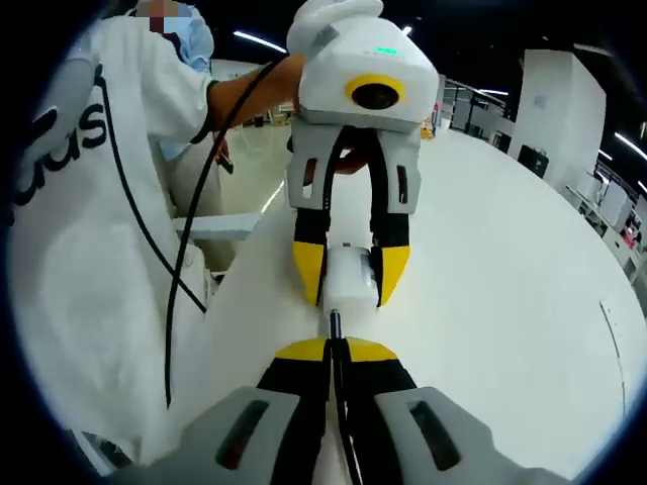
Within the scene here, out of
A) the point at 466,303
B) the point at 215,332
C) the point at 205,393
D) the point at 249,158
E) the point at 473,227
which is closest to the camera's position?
the point at 205,393

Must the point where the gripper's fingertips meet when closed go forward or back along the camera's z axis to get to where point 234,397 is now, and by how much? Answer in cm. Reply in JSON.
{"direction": "back", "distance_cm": 7.6}

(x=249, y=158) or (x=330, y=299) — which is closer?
(x=330, y=299)

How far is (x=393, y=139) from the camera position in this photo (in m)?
0.13

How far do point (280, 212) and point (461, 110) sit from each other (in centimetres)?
664.8

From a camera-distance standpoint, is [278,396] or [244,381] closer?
[278,396]

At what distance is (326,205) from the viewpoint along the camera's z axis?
14.5cm

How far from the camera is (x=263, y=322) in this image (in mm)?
149

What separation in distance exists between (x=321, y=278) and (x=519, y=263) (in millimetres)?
267

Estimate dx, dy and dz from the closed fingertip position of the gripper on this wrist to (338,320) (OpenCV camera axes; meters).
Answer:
(-0.010, -0.008, 0.004)

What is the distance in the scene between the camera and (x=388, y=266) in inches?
5.83

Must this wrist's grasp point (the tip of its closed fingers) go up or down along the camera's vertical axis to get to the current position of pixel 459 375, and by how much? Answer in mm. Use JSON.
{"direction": "down", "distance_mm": 40}

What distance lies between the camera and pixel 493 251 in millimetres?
228

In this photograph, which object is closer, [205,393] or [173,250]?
[205,393]

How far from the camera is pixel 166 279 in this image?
0.20 meters

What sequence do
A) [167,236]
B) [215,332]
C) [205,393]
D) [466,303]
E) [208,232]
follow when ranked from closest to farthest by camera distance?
[205,393]
[215,332]
[466,303]
[167,236]
[208,232]

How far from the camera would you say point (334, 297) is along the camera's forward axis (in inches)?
5.35

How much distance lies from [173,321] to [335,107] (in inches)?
10.80

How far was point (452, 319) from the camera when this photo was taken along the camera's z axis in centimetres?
15.5

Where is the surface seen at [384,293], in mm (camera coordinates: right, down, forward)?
(36, 35, 152)

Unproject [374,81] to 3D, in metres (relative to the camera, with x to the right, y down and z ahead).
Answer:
(0.018, -0.076, 0.076)

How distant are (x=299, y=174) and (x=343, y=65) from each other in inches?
3.10

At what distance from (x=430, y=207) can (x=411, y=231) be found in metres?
0.08

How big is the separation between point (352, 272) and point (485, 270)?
0.554 feet

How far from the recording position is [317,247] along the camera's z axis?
0.14 m

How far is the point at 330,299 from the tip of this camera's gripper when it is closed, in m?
0.03

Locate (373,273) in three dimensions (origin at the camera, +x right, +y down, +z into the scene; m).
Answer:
(0.027, 0.020, 0.153)
